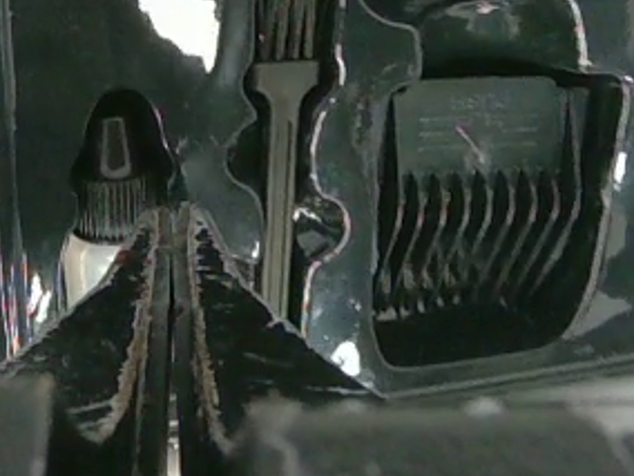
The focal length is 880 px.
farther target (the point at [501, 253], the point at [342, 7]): the point at [501, 253]
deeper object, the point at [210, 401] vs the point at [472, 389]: the point at [472, 389]
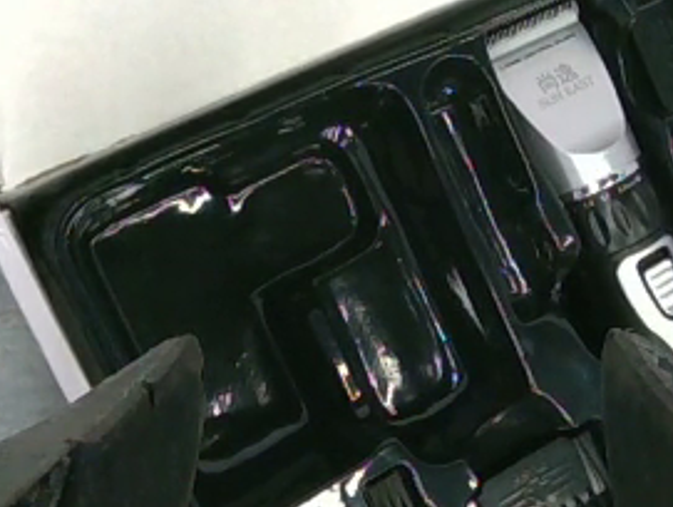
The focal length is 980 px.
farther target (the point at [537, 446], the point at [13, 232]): the point at [537, 446]
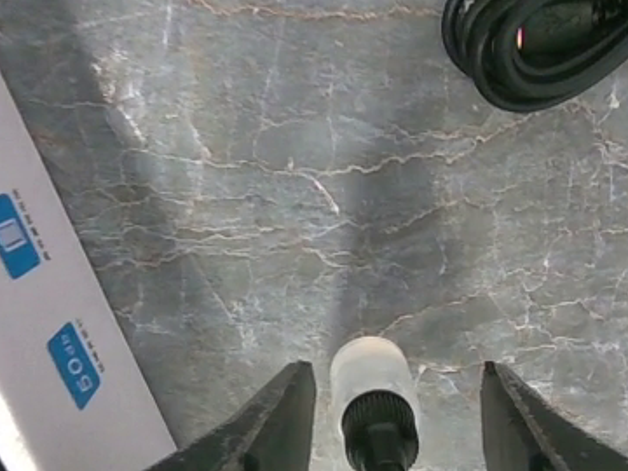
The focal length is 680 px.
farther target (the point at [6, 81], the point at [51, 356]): the point at [6, 81]
